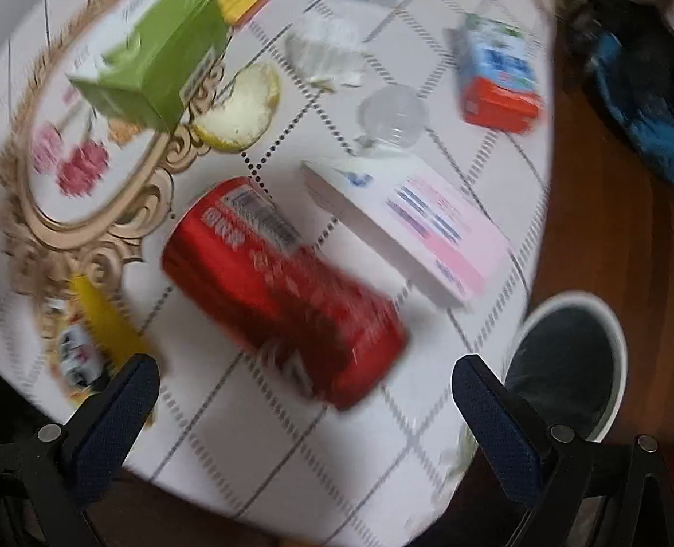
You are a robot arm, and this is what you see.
[request] Is it the waste bin at (568, 362) or the pink box at (408, 226) that's farther from the camera?
[reply] the waste bin
[request] Measured from the camera, is the red soda can at (281, 288) farther than the surface at (400, 502)? Return a boolean.
[reply] false
[request] Would you say the surface at (209, 225) or the bench at (251, 446) is farther from the camera?
[reply] the bench at (251, 446)
